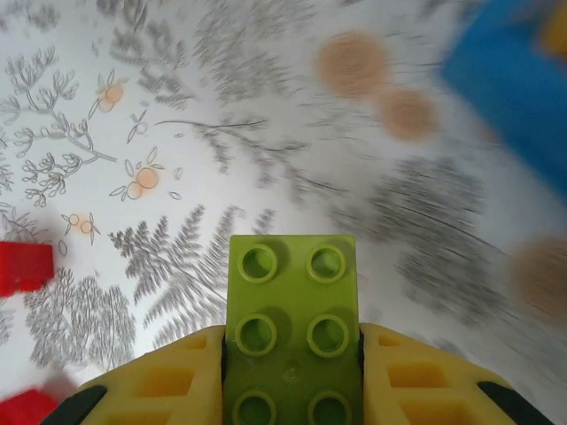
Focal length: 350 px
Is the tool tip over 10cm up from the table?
No
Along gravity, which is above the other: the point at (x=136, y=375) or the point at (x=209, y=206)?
point at (x=136, y=375)
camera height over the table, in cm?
17.7
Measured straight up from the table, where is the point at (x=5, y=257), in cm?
2.9
